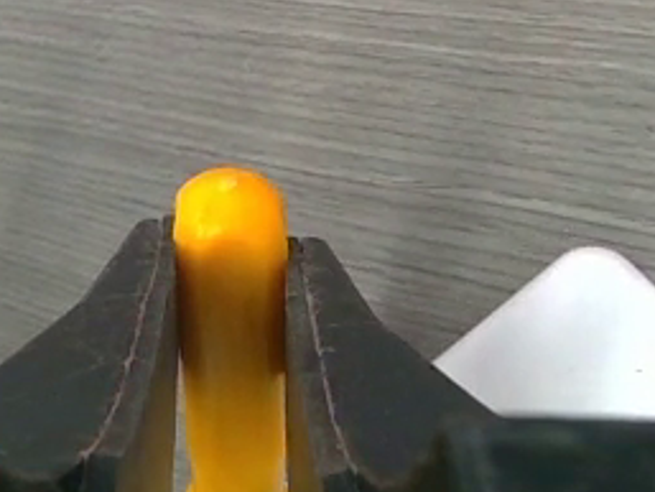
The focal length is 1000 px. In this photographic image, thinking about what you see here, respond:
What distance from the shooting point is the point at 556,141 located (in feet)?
0.751

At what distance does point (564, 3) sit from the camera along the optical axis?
23.7 cm

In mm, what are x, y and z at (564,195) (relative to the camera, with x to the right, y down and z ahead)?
(52, -12, 225)

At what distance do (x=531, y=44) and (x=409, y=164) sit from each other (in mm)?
41

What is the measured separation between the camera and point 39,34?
0.959 ft

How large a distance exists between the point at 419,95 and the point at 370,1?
0.102ft

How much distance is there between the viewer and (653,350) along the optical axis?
0.662ft

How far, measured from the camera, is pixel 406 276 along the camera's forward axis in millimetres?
232

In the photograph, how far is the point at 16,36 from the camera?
295 mm

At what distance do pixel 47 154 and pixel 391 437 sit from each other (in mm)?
221

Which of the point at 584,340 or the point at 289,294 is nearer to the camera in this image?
the point at 289,294

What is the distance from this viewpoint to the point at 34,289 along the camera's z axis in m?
0.267

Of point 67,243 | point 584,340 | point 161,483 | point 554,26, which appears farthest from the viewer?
point 67,243

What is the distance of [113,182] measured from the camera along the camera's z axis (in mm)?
268

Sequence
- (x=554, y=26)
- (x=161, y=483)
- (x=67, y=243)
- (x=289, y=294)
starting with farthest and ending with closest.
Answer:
(x=67, y=243)
(x=554, y=26)
(x=289, y=294)
(x=161, y=483)

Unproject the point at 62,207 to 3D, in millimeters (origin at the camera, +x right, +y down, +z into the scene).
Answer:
(-73, -11, 271)

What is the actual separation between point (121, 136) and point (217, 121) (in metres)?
0.030

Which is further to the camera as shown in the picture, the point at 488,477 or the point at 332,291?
the point at 332,291

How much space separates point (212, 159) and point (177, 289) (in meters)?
0.138

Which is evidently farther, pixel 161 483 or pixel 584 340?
pixel 584 340

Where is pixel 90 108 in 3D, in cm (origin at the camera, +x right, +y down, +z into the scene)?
(-6.8, -3.9, 27.8)

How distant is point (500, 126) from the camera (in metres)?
0.234

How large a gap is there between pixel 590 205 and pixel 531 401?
47mm
